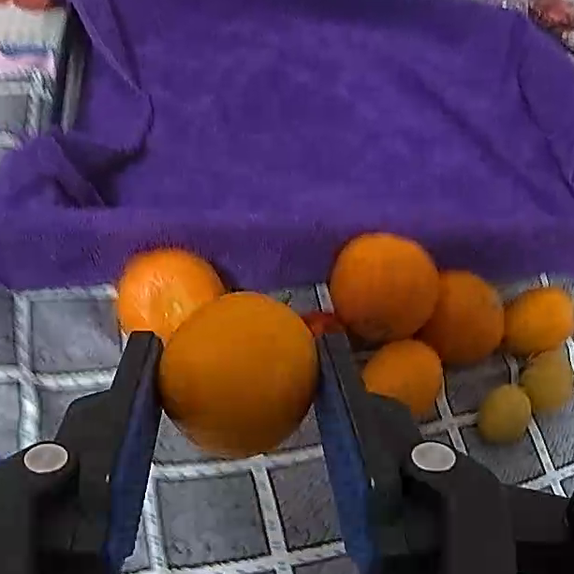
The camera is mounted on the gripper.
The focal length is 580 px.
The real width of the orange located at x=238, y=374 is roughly 3.1 centimetres.
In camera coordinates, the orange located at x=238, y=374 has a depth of 9.9 centimetres.
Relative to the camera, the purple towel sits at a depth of 30.5 centimetres.
